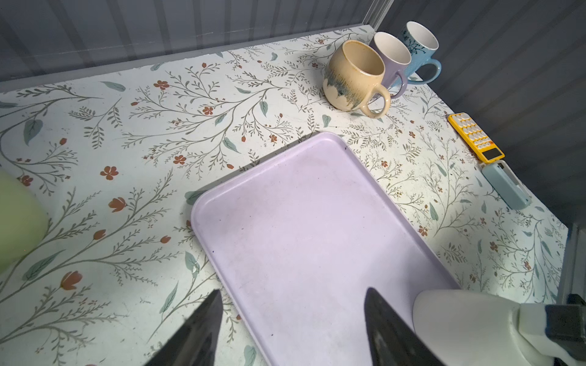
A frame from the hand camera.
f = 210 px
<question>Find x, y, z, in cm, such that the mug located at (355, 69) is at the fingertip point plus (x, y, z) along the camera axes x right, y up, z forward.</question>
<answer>(9.9, 22.1, 23.6)</answer>
